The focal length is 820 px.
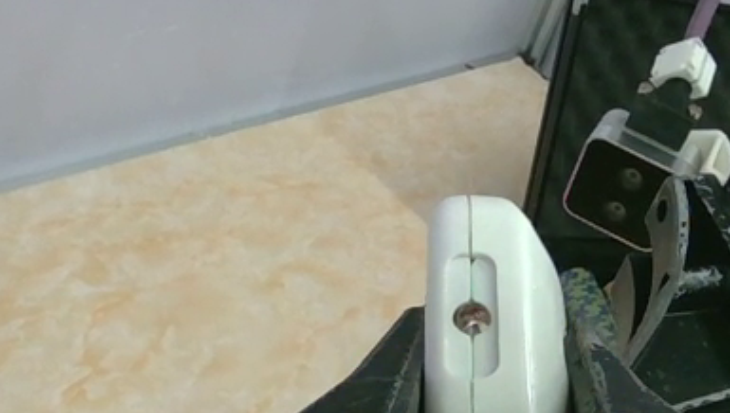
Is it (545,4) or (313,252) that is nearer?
(313,252)

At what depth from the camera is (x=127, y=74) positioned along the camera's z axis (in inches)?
25.46

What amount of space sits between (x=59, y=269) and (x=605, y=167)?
0.396 metres

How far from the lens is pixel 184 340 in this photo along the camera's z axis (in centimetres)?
54.4

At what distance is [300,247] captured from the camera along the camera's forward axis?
0.627m

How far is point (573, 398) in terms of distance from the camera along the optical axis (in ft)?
0.361

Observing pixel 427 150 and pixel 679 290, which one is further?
pixel 427 150

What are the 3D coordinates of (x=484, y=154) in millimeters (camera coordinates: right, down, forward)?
(115, -49, 776)

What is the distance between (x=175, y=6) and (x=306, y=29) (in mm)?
133

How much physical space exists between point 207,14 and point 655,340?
515 mm

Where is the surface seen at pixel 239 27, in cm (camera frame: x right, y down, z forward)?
(-9.6, -14.3, 68.4)

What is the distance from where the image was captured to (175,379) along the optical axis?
20.45 inches

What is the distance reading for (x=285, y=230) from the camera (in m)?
0.639

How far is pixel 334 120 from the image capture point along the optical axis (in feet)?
2.493

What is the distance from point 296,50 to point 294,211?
0.544ft

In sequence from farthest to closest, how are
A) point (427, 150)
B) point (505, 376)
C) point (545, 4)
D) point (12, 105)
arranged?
point (545, 4), point (427, 150), point (12, 105), point (505, 376)

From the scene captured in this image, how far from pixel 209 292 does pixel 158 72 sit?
7.51 inches

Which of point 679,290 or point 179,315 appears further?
point 179,315

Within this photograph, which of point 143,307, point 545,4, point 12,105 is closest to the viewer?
point 143,307

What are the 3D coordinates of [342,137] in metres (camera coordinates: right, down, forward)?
(-0.017, -0.061, 0.741)

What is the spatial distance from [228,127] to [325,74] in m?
0.111

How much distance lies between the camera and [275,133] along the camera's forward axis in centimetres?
72.7

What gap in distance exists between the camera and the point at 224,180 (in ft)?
2.187
